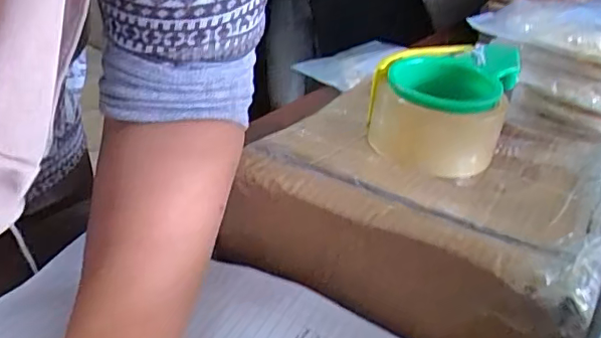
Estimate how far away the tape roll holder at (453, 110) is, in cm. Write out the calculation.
Endpoints: (368, 110), (507, 110)
Physical span ≈ 10.3 cm
Span in the image = 507 - 368 = 139 px
Focal length ≈ 560 px
Depth = focal length × physical span / span in the image = 560 × 10.3 / 139 = 41.5 cm
